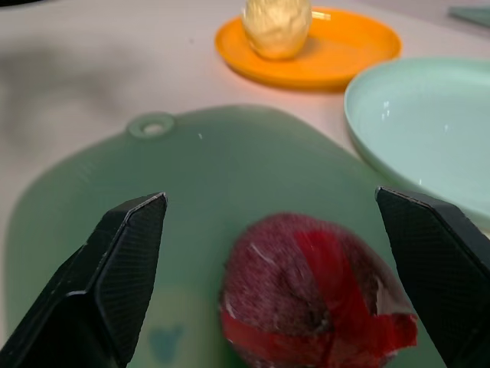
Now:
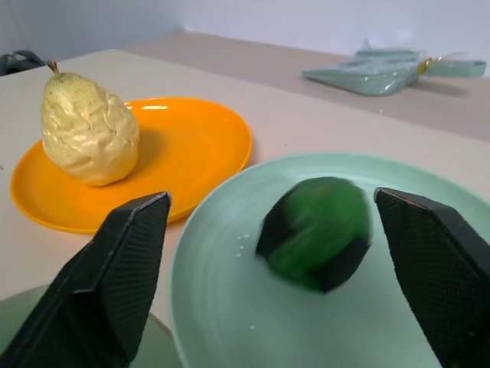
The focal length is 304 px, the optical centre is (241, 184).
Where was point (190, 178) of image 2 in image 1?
[344, 65]
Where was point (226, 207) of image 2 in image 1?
[378, 82]
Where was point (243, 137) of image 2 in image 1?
[393, 43]
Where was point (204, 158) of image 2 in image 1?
[355, 54]
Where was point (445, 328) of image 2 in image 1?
on the gripper
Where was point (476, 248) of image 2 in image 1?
on the gripper
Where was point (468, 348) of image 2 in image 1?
on the gripper
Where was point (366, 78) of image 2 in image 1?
out of view
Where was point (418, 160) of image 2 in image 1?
out of view
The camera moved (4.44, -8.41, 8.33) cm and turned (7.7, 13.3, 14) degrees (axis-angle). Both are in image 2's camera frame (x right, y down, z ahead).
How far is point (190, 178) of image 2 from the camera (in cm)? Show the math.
Match in image 1: (344, 65)
Lens distortion: small
With the camera's turn undone = (344, 65) rotated by (-7.7, -13.3, -14) degrees = (244, 102)
Shift in y = 102 - 178 = -76 px
Pixels from centre = 102 - 184 = -82 px
Depth = (focal length * move down - pixels from centre * move ahead) / shift = (304 * (-8.41) - (-82) * 8.33) / (-76) = (-2556.64 - (-683.06)) / (-76) = -1873.58 / (-76) = 24.7 cm
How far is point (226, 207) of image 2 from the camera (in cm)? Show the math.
Match in image 1: (378, 82)
Lens distortion: small
With the camera's turn undone = (378, 82) rotated by (-7.7, -13.3, -14) degrees = (276, 112)
Shift in y = 112 - 207 = -95 px
Pixels from centre = 112 - 184 = -72 px
Depth = (focal length * move down - pixels from centre * move ahead) / shift = (304 * (-8.41) - (-72) * 8.33) / (-95) = (-2556.64 - (-599.76)) / (-95) = -1956.88 / (-95) = 20.6 cm
